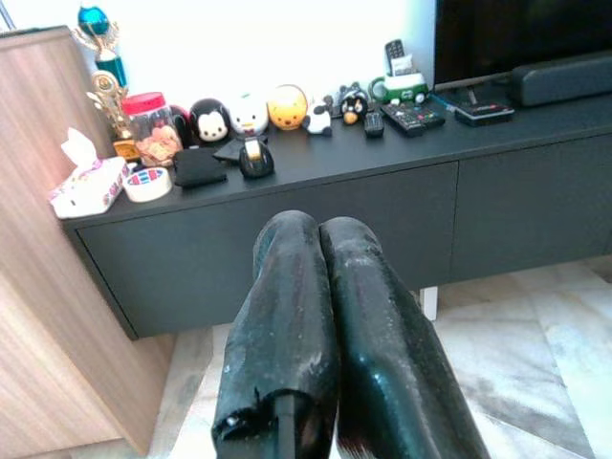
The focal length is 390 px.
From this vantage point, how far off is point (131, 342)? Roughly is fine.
Roughly 93 cm from the viewpoint.
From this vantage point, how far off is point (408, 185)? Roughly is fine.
Roughly 78 cm from the viewpoint.
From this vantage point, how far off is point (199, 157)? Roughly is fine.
Roughly 86 cm from the viewpoint.
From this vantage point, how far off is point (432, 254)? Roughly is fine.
Roughly 88 cm from the viewpoint.
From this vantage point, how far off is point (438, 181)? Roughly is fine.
Roughly 78 cm from the viewpoint.
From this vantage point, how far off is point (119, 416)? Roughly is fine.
Roughly 83 cm from the viewpoint.
